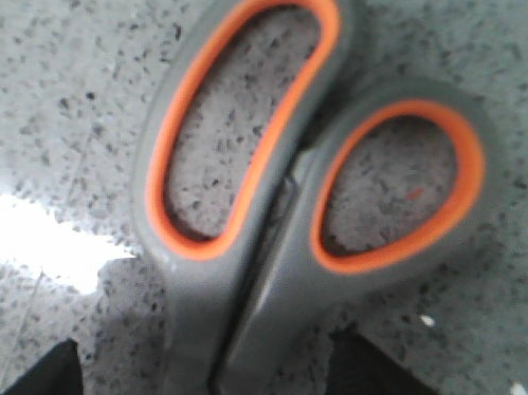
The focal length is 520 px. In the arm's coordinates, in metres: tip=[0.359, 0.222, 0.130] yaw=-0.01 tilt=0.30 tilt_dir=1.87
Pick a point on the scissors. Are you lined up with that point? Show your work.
Scissors: pixel (236, 256)
Going straight down, the gripper lands at: (213, 365)
Offset right in the picture ~ 0.007 m
Offset up in the picture ~ 0.026 m
Picture right, in the arm's axes = (cos(yaw), sin(yaw)) = (cos(-0.01), sin(-0.01)) = (1.000, -0.010)
Picture up, in the arm's axes = (-sin(yaw), cos(yaw)) = (0.010, 1.000)
Move = offset right * picture right + offset up * picture up = 0.007 * (1.000, -0.010) + 0.026 * (0.010, 1.000) = (0.007, 0.026) m
Target = tip + move = (0.359, 0.222) + (0.007, 0.026) = (0.366, 0.248) m
Distance to move = sqrt(0.007**2 + 0.026**2) = 0.027 m
Lined up (within 0.02 m)? 0.027 >= 0.02, so no
